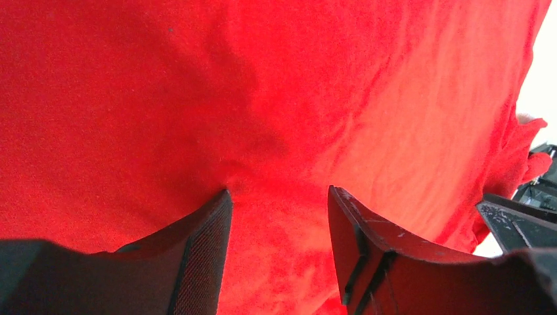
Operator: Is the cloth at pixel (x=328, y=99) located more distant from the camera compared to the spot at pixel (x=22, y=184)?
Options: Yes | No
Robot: Yes
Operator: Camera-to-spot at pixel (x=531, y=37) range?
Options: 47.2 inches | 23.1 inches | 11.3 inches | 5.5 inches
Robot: 11.3 inches
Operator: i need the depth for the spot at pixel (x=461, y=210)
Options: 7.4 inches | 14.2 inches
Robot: 14.2 inches
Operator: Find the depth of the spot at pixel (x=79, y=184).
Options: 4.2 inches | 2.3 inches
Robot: 4.2 inches
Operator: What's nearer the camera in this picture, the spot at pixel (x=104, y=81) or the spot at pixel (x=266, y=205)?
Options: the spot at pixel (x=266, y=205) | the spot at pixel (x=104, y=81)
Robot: the spot at pixel (x=104, y=81)
